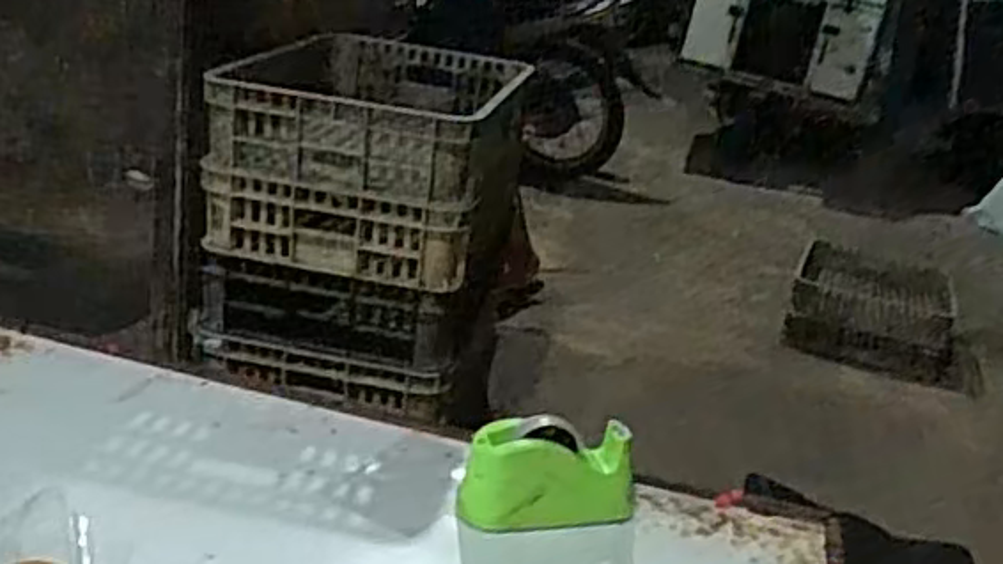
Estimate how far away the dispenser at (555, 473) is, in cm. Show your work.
Opposite edges: (456, 492), (634, 488)
Physical span ≈ 20.6 cm
Span in pixels = √((634 − 456)² + (492 − 488)²) = 178 px
Focal length ≈ 1040 px
Distance from the camera = focal length × physical span ÷ span in pixels = 1040 × 20.6 ÷ 178 = 120.4 cm
